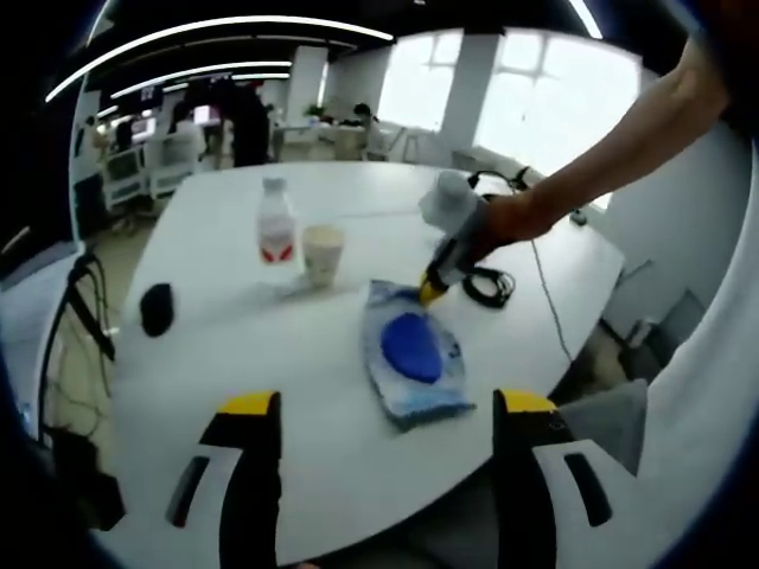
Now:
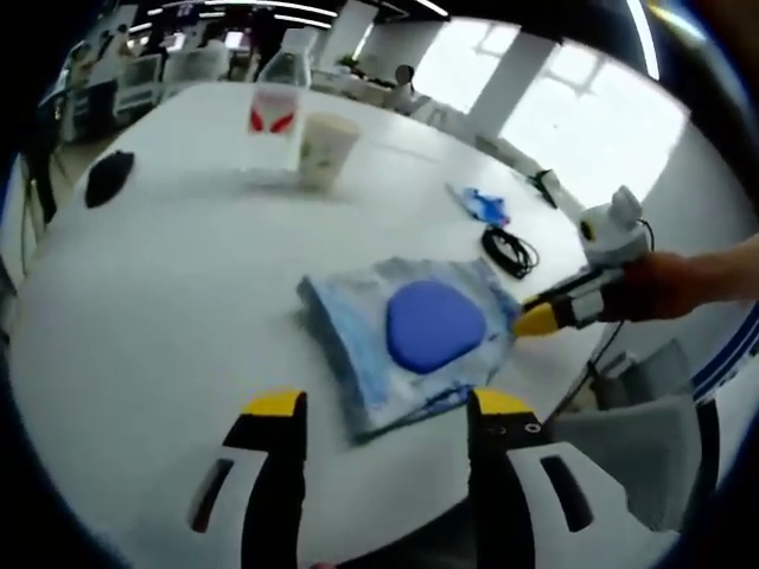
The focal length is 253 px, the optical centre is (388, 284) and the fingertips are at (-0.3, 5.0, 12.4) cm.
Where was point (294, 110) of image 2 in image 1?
[292, 242]
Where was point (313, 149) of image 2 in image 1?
[314, 262]
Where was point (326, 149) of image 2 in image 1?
[324, 261]
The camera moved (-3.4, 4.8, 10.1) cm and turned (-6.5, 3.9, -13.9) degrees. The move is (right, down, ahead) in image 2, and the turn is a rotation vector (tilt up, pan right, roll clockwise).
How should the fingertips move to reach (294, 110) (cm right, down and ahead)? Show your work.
Same point in image 1: (292, 242)
Lens distortion: too large to triangulate
Depth by eye ≈ 19.1 cm
Right of the camera ≈ -9.1 cm
Down from the camera ≈ -16.9 cm
Offset = (right, down, depth) − fingertips = (-9.1, -16.9, 19.1) − (-0.3, 5.0, 12.4) = (-8.8, -21.9, 6.7) cm
Would the fingertips close on that exact spot? no
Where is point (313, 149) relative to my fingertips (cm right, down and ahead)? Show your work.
Same point in image 1: (314, 262)
Lens distortion: too large to triangulate
Depth by eye ≈ 23.7 cm
Right of the camera ≈ -8.0 cm
Down from the camera ≈ -14.5 cm
Offset = (right, down, depth) − fingertips = (-8.0, -14.5, 23.7) − (-0.3, 5.0, 12.4) = (-7.7, -19.5, 11.3) cm
Would the fingertips close on that exact spot? no
